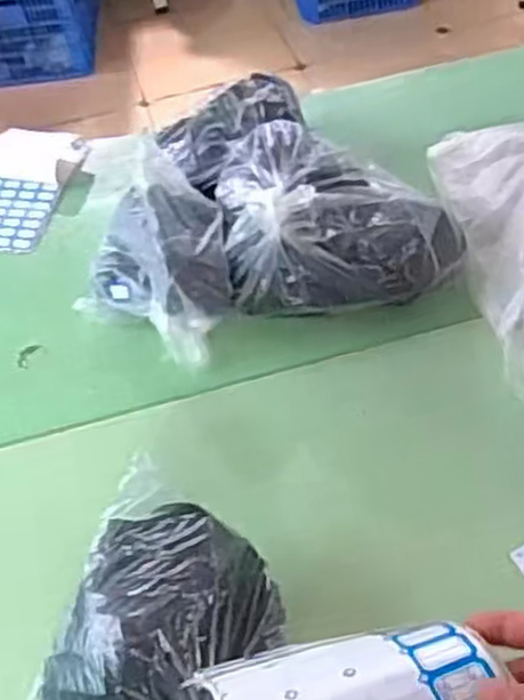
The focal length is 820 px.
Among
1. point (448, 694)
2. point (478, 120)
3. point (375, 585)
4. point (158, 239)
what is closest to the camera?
point (448, 694)

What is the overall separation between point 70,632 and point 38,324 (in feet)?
1.601

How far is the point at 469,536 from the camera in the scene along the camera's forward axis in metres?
0.810

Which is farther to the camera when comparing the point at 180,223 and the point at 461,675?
the point at 180,223

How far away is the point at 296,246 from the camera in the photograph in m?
0.929

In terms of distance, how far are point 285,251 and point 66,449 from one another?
0.326 metres

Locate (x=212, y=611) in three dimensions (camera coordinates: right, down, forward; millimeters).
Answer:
(-41, 219, 680)

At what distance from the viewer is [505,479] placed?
0.831 metres

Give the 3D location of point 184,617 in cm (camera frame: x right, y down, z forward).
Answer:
(-6.2, 21.4, 65.3)

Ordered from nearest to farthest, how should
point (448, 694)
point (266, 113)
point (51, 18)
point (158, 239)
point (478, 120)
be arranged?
1. point (448, 694)
2. point (158, 239)
3. point (266, 113)
4. point (478, 120)
5. point (51, 18)

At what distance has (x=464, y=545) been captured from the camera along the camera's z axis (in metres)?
0.809

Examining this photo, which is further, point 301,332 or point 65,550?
point 301,332

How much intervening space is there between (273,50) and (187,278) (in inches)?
76.93

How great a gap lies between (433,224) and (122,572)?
54.2 centimetres

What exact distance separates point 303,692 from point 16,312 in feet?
2.673

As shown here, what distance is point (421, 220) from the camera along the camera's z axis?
962 mm

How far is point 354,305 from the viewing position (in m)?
0.959

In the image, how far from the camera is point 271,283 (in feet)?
3.120

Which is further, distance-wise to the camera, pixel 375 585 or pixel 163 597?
pixel 375 585

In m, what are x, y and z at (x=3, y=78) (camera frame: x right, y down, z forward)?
(-0.774, -0.818, 2.626)

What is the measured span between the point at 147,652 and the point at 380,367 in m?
0.489

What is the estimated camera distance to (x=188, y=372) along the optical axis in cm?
98.8

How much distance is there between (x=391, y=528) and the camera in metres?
0.835
